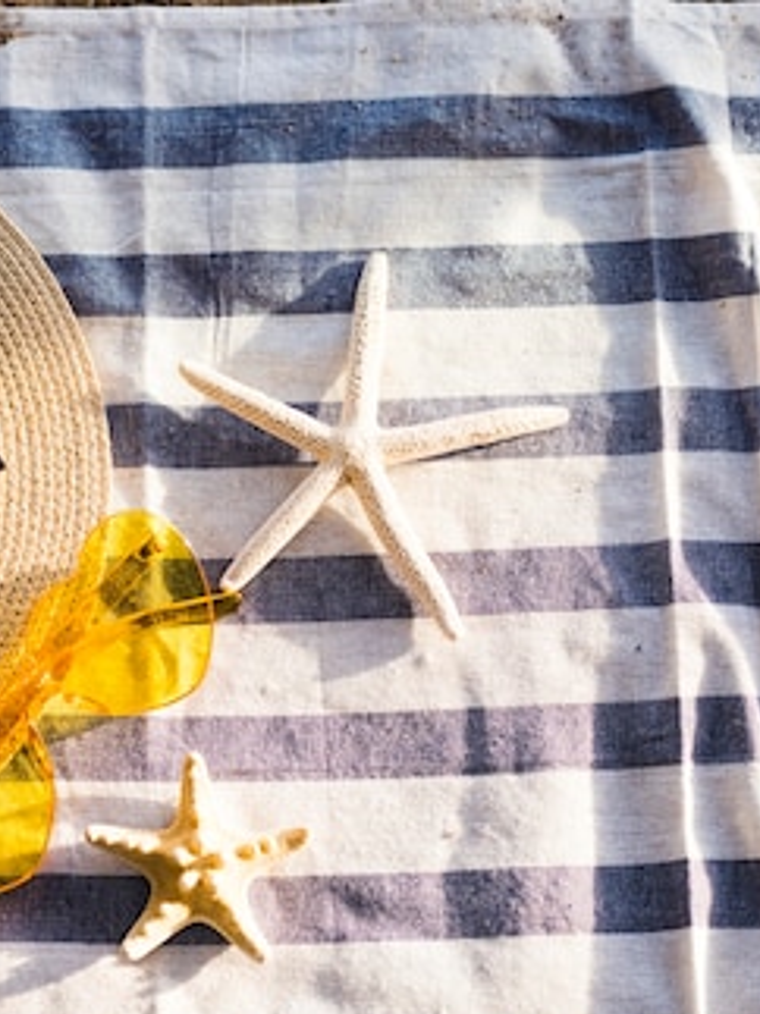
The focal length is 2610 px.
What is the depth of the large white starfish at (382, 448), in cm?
83.0
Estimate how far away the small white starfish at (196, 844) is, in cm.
81.0
